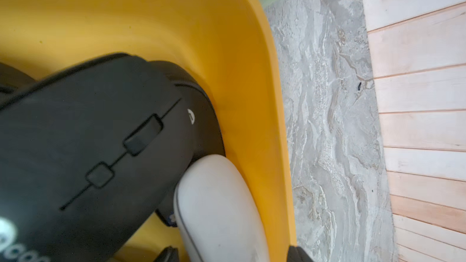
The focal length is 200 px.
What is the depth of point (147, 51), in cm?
11.9
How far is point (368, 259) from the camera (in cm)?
38.3
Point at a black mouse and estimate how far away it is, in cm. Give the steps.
Pixel: (78, 152)
Endpoints: (26, 87), (108, 258)
Size in the image = sqrt((108 - 26)^2 + (258 - 87)^2) = 190 px
Physical size: about 5.5 cm
Depth = focal length * physical size / size in the image = 200 * 5.5 / 190 = 5.8 cm
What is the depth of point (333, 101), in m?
0.252
